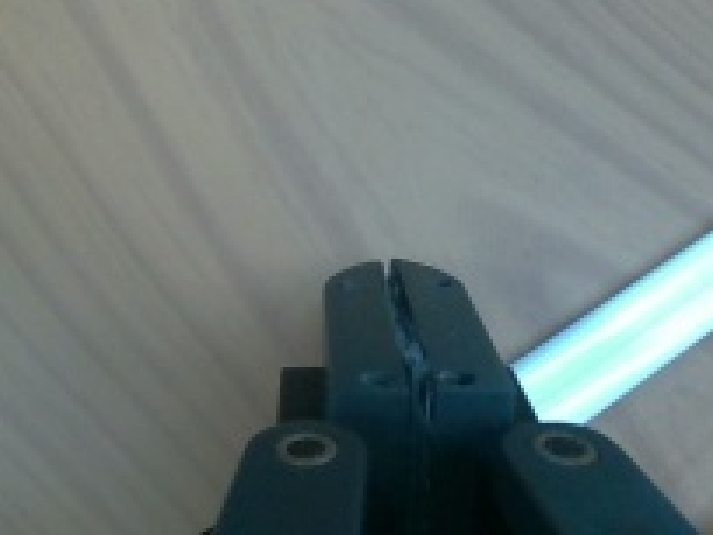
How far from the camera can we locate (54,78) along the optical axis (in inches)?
4.61

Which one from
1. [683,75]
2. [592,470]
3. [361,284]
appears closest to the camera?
[592,470]

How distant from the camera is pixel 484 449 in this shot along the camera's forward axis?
0.246 feet

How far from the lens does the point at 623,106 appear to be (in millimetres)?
118

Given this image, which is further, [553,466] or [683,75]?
[683,75]

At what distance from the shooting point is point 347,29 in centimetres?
11.8

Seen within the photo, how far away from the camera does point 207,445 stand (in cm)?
11.2

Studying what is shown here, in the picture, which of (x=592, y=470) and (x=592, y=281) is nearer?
(x=592, y=470)

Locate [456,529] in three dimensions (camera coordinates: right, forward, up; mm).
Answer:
(10, 77, -27)

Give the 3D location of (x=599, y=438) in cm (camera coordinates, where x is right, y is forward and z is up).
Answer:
(2.2, 7.0, -1.6)

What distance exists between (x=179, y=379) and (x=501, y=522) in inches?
2.23

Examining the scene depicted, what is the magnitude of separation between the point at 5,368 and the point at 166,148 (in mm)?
41

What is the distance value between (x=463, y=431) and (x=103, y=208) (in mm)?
68

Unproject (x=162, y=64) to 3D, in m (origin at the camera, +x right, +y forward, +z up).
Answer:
(-0.030, 0.117, 0.031)

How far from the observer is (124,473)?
0.364 ft

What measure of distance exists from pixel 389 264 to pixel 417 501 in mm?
45

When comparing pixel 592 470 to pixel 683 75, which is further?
pixel 683 75

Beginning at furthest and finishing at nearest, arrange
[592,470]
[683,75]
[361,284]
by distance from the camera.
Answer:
[683,75] → [361,284] → [592,470]

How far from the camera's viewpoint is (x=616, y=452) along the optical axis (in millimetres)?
69

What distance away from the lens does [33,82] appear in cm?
11.7

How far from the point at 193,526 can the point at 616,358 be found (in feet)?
0.220

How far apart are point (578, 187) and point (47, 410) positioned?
0.087m

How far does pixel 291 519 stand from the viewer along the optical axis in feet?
0.200
